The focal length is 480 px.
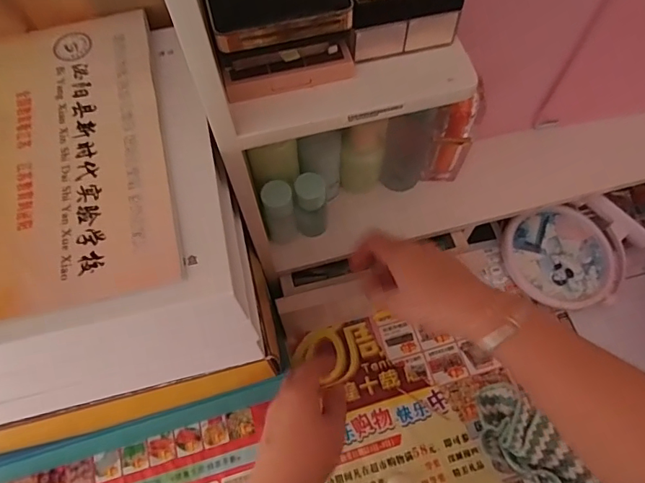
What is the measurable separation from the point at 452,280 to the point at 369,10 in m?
0.183

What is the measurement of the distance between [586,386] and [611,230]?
0.319 m

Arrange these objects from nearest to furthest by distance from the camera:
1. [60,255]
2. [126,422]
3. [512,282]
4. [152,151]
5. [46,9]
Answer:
[60,255] → [152,151] → [46,9] → [126,422] → [512,282]

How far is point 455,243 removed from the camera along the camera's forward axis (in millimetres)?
490

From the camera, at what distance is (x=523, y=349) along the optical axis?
1.010 ft

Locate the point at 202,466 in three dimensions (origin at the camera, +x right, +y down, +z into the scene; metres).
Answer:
(-0.118, 0.222, 0.470)

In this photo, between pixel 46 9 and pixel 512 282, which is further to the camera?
pixel 512 282

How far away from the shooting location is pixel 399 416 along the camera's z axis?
0.487 meters

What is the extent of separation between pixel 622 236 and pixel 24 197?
57.2 cm

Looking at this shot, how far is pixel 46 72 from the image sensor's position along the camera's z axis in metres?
0.295

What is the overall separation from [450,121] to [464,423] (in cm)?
29.9

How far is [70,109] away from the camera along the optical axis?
0.285 m

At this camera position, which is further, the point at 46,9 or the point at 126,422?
the point at 126,422

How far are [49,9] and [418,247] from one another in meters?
0.301

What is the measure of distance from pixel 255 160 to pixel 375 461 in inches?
12.31

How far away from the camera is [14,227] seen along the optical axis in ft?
0.834

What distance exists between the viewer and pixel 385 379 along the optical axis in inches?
19.80

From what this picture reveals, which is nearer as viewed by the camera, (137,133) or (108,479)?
(137,133)

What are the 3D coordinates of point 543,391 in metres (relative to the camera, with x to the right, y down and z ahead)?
(0.142, 0.096, 0.307)

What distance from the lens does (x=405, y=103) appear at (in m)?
0.283

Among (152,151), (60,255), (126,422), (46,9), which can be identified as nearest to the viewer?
(60,255)

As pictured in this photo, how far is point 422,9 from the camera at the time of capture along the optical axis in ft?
0.886

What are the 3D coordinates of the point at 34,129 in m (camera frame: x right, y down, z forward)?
(-0.169, -0.066, 0.280)
